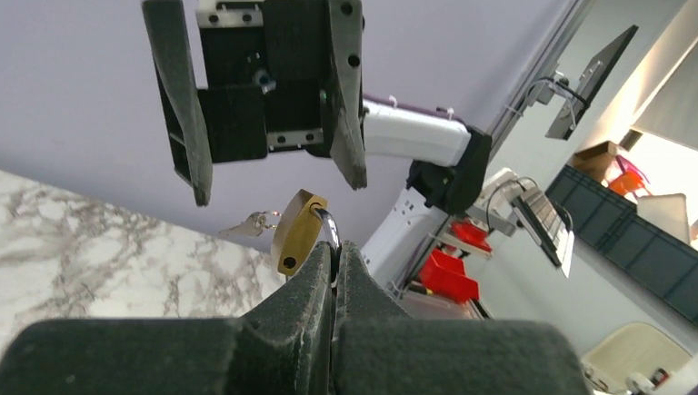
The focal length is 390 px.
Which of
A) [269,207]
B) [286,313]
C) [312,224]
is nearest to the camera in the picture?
[286,313]

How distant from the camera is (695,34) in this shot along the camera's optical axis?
2523 mm

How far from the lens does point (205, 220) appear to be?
2.792ft

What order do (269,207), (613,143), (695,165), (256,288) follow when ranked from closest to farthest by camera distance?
(256,288) < (269,207) < (695,165) < (613,143)

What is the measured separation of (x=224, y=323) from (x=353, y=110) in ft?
0.66

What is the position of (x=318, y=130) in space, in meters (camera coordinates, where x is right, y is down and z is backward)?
(-0.022, -0.048, -0.285)

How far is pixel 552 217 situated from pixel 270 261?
2.075ft

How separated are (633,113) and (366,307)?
11.034 feet

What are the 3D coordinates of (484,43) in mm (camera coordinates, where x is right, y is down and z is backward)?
(273, -310, -785)

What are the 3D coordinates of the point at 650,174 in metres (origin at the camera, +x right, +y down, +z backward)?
(1.972, -0.148, -2.517)

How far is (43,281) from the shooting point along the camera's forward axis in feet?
1.82

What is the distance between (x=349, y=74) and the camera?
23.6cm

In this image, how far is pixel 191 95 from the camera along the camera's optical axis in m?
0.21

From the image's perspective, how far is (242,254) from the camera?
0.83 meters

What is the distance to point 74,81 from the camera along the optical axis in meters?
0.69

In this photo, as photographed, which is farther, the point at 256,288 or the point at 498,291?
the point at 498,291

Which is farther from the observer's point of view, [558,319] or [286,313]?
[558,319]

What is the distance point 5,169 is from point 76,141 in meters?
0.13

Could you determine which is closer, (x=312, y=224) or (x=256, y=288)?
(x=312, y=224)

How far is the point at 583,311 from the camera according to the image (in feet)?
7.59

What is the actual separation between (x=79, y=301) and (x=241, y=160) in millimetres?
451

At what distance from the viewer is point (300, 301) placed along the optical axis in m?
0.09

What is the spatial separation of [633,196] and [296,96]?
2.66m
